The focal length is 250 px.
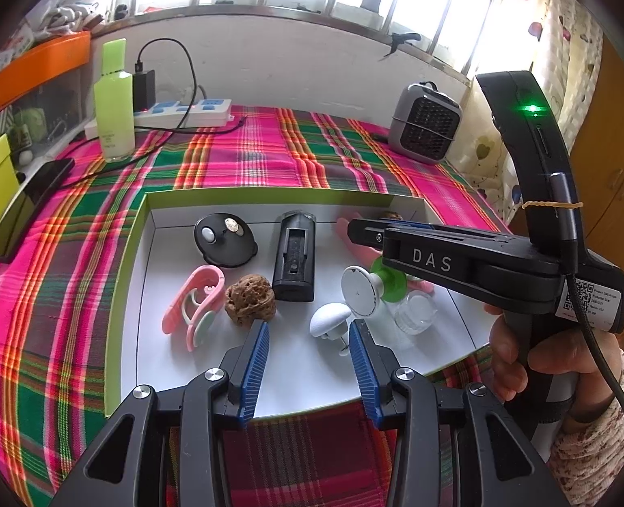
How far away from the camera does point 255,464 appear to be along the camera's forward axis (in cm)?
8.9

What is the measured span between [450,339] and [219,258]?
174mm

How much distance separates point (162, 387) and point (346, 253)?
0.159 m

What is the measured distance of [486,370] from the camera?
15.0 cm

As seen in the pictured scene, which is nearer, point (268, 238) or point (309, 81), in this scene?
point (268, 238)

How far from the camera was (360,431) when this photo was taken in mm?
111

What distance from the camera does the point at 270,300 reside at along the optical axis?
12.9 centimetres

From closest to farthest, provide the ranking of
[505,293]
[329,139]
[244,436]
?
[505,293], [244,436], [329,139]

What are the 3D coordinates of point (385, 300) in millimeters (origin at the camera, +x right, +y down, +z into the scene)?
(53, 34, 173)

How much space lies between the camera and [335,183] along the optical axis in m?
0.266

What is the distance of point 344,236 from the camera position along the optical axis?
20.2cm

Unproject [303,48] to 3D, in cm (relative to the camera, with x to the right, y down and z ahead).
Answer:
(-1.6, -42.8, 39.0)

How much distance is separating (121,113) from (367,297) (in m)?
0.312

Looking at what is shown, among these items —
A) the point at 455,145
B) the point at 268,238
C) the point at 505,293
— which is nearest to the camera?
the point at 505,293

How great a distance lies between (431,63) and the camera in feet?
1.448

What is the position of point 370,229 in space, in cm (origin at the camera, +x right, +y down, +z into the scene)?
(3.8, -1.6, 16.0)

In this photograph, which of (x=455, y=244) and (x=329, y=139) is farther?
(x=329, y=139)

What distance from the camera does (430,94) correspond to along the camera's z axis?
0.997ft

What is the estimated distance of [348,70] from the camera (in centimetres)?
44.5

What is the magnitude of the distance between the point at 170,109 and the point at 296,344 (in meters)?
0.373

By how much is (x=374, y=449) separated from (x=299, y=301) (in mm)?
103

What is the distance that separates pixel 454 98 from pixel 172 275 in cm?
76.9

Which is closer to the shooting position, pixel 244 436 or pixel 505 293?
pixel 505 293
